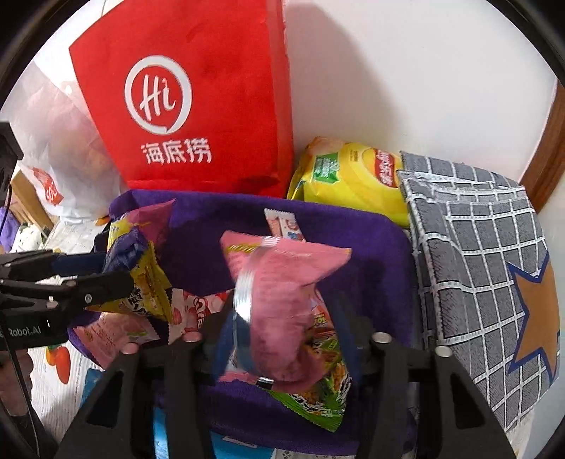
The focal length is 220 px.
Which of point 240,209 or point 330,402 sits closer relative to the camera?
point 330,402

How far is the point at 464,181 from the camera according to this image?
19.5 centimetres

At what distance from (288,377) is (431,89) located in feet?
1.089

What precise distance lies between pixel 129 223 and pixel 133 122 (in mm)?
109

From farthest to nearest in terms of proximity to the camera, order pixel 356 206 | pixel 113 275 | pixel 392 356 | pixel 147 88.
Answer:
pixel 356 206
pixel 147 88
pixel 113 275
pixel 392 356

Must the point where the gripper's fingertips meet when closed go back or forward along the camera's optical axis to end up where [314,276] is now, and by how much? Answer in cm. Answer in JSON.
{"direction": "back", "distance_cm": 3.1}

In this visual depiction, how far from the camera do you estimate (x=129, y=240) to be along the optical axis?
12.8 centimetres

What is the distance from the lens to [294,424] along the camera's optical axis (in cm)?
11.9

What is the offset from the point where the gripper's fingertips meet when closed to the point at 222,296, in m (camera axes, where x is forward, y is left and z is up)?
(0.040, 0.053, -0.009)

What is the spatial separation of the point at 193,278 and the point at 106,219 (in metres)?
0.220

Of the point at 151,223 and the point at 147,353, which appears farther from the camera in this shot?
the point at 151,223

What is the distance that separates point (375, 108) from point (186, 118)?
22.3 cm

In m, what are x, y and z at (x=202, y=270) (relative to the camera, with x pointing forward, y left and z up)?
(0.206, 0.084, -0.031)

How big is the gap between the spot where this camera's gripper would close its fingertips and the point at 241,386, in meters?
0.088

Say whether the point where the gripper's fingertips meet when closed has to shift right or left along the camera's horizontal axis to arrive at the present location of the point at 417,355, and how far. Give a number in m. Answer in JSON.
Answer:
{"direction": "right", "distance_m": 0.050}

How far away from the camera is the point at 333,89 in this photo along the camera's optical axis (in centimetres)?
21.7

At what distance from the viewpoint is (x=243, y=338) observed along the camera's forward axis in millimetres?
93

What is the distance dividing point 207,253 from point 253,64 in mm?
181

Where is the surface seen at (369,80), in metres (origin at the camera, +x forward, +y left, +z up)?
(0.197, -0.100, 0.194)

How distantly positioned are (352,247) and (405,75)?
0.225 meters

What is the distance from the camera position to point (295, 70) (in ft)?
0.668

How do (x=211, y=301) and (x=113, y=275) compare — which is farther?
(x=211, y=301)

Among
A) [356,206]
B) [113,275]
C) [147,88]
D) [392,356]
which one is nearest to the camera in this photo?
[392,356]

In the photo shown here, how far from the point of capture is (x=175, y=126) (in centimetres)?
16.4

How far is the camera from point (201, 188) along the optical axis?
0.737 ft

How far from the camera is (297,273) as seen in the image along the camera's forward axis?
3.72 inches

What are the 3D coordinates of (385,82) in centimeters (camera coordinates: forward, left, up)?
(19.4, -12.1, 19.2)
